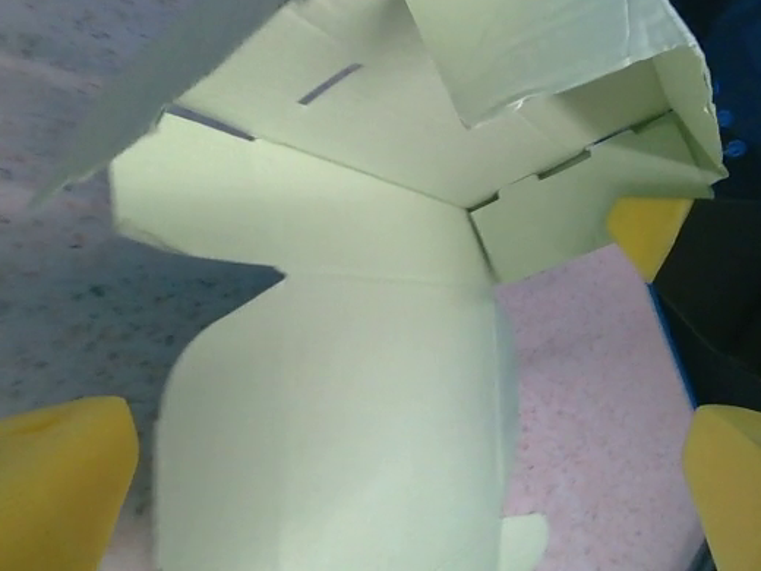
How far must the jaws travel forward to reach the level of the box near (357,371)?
7.5 cm from the fingertips.
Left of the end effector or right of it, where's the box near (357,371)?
Left, judging by the image.
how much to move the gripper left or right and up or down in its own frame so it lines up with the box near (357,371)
The gripper should go 1.7 cm left and 5.3 cm down.
